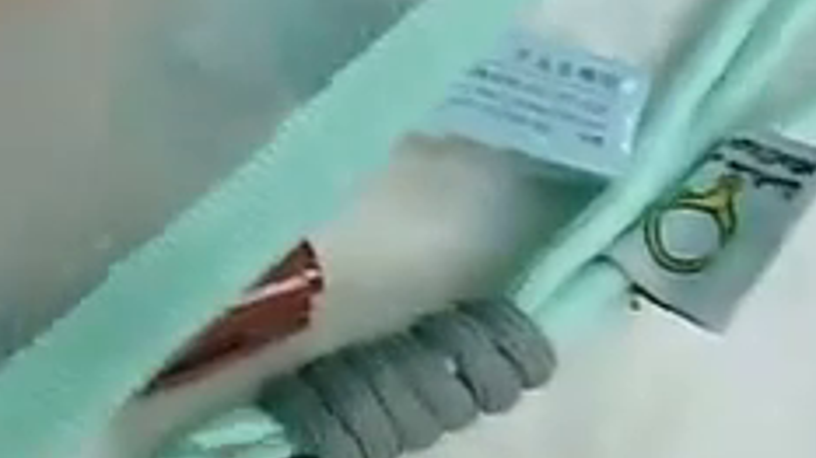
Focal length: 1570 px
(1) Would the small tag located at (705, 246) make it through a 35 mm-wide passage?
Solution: yes
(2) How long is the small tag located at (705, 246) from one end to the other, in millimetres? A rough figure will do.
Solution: roughly 29 mm
